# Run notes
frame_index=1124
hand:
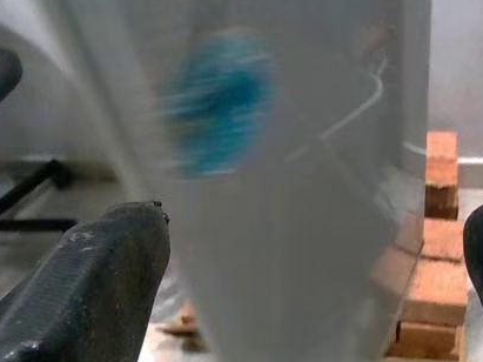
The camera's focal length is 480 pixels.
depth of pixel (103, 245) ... 7.6 cm
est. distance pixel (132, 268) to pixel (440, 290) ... 76.5 cm
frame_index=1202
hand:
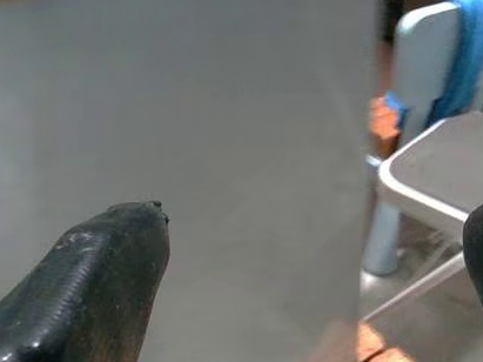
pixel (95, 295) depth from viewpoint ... 7.0 cm
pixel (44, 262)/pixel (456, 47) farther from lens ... pixel (456, 47)
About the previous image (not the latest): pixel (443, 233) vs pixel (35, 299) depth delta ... 76.5 cm
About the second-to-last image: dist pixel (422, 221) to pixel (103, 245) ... 78.9 cm
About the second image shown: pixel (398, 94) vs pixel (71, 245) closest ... pixel (71, 245)
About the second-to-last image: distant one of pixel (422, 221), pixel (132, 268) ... pixel (422, 221)
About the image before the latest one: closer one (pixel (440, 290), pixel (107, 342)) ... pixel (107, 342)
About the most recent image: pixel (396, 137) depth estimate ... 103.1 cm
